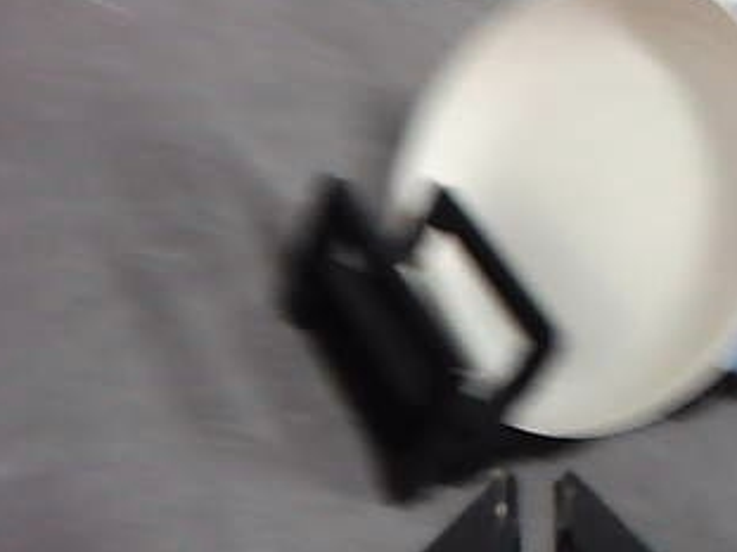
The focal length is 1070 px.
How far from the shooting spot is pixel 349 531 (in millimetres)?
424

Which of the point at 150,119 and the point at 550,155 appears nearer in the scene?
the point at 550,155

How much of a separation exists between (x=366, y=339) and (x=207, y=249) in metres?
0.113

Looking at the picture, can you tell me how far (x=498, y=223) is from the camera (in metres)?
0.508

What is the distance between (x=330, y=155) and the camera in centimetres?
61.5

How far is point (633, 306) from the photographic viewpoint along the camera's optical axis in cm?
44.9

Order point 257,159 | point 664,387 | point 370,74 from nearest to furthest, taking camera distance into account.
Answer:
point 664,387 < point 257,159 < point 370,74

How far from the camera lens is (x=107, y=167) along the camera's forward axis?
1.813 feet

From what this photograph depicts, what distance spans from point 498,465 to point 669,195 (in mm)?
140

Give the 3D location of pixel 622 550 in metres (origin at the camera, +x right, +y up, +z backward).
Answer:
(0.025, -0.027, -0.105)

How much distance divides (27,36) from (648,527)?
41.7 cm

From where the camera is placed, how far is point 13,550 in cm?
38.5

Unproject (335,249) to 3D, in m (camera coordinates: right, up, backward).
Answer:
(-0.014, 0.011, -0.482)

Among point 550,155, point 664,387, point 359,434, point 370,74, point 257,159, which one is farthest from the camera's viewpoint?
point 370,74

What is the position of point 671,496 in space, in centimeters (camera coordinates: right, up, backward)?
(13.9, -10.2, -48.2)

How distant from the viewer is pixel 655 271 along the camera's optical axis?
0.446 m

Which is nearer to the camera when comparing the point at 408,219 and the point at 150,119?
the point at 408,219

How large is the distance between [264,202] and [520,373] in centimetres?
19.3

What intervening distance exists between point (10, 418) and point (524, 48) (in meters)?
0.268

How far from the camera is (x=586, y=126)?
0.485 m

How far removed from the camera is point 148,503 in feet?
1.350

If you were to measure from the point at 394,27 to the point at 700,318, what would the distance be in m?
0.405

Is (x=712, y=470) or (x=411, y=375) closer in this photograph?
(x=411, y=375)
